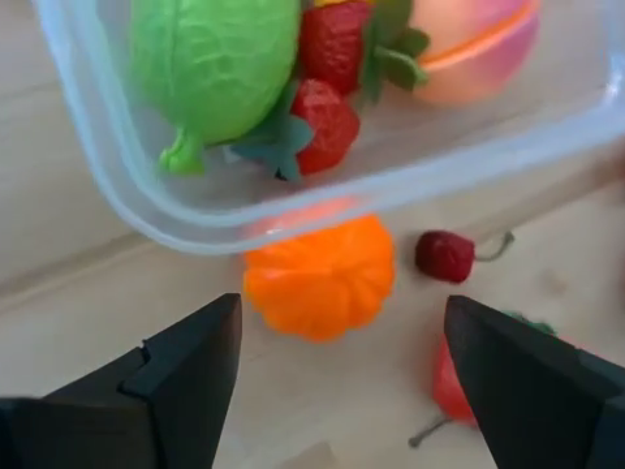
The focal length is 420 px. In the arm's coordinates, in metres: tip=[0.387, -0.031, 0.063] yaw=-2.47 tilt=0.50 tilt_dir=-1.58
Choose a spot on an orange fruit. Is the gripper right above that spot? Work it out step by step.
Orange fruit: pixel (319, 276)
Going straight down, the gripper lands at: (318, 303)
Gap right in the picture ≈ -0.001 m
Gap up in the picture ≈ 0.008 m
Picture right, in the arm's axes = (cos(yaw), sin(yaw)) = (cos(-2.47), sin(-2.47)) = (-0.783, -0.622)
Picture up, in the arm's axes = (-sin(yaw), cos(yaw)) = (0.622, -0.783)
Move = gap right × picture right + gap up × picture up = -0.001 × (-0.783, -0.622) + 0.008 × (0.622, -0.783) = (0.006, -0.006) m
New position = tip + move = (0.387, -0.031) + (0.006, -0.006) = (0.393, -0.037) m
Distance to move = √(0.006² + (-0.006)²) = 0.008 m
Lined up (within 0.02 m)? 0.008 < 0.02, so yes
